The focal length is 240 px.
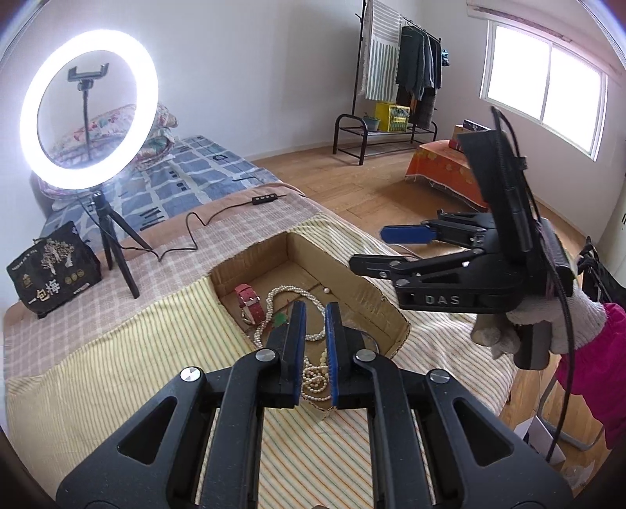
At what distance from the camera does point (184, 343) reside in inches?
11.70

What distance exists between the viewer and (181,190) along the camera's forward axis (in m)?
0.71

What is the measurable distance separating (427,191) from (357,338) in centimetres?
170.7

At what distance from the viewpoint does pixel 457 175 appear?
4.353 ft

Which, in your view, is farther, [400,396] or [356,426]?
[356,426]

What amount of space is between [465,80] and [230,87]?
2.77 meters

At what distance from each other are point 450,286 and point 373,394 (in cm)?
8.3

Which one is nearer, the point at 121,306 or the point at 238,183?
the point at 121,306

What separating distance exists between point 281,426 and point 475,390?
0.28m

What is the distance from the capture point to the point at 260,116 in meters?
1.60

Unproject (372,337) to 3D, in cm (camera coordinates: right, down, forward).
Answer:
(8.4, 12.9, 32.1)

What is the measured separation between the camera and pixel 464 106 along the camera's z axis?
2225 mm

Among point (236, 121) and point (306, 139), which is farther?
point (306, 139)

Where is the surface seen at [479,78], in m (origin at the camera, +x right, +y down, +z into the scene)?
(2.059, -2.091, 1.886)

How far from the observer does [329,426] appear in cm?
22.9

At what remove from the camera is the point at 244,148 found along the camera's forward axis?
1.67 metres

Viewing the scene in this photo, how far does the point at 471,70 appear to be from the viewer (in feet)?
6.24
